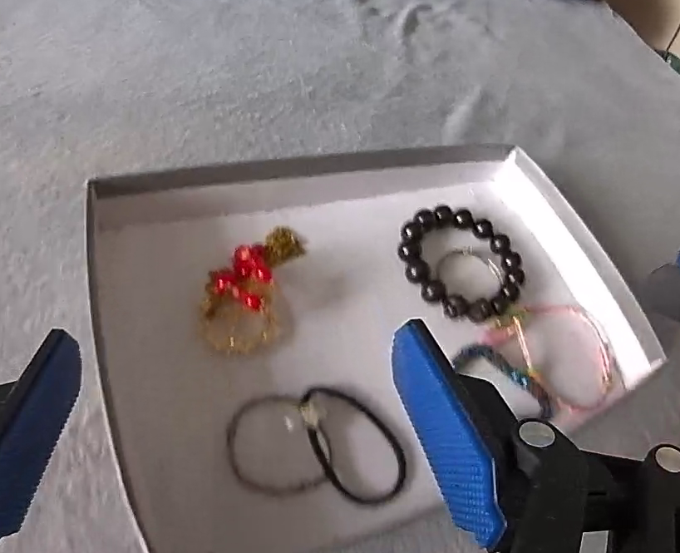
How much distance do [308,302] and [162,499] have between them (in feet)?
0.405

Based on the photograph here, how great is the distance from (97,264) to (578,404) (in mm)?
275

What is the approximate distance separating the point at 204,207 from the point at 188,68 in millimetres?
156

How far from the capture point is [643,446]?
0.886ft

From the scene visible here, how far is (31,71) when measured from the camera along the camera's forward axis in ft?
1.004

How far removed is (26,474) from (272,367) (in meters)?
0.164

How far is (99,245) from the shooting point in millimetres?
242

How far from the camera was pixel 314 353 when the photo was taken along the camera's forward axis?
248 millimetres

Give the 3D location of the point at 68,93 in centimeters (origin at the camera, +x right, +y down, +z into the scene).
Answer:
(-18.7, -12.6, 30.4)

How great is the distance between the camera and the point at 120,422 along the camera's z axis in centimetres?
17.9

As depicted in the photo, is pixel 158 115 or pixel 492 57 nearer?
pixel 158 115

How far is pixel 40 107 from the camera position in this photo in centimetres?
28.8

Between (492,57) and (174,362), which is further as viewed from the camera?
(492,57)

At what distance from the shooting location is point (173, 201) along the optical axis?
257mm

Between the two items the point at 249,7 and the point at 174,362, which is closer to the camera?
the point at 174,362

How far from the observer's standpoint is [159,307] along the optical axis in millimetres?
236

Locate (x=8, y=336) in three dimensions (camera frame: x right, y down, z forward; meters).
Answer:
(-0.149, 0.033, 0.199)

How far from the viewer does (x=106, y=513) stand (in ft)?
0.571

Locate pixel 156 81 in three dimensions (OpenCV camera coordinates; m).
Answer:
(-0.132, -0.143, 0.338)

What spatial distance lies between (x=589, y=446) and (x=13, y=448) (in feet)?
0.930

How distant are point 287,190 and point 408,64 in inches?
9.54

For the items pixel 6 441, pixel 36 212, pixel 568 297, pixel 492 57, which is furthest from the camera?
pixel 492 57

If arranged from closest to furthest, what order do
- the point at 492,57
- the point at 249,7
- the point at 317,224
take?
the point at 317,224, the point at 249,7, the point at 492,57
